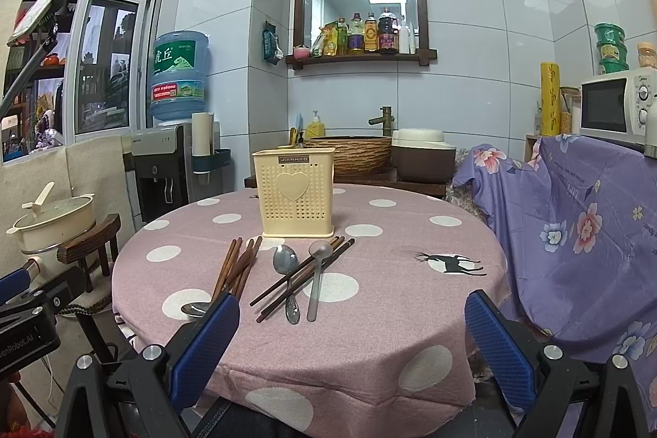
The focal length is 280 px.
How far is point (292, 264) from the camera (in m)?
0.39
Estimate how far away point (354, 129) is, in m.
1.41
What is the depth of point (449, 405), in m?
0.27
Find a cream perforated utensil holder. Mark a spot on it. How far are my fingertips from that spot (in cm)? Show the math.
Where the fingertips would meet: at (353, 290), depth ~ 12.9 cm
Cream perforated utensil holder: at (293, 179), depth ~ 47.0 cm
Ahead = object depth - fingertip depth = 47.0 - 12.9 = 34.1 cm
Right of the fingertips ~ -9.9 cm
Down from the fingertips ~ -9.4 cm
Straight-line distance = sqrt(ahead**2 + right**2 + down**2) = sqrt(34.1**2 + (-9.9)**2 + (-9.4)**2) = 36.7 cm
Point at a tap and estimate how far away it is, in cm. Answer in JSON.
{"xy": [387, 119], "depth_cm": 127.2}
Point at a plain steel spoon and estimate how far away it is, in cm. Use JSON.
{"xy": [286, 259], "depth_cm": 38.5}
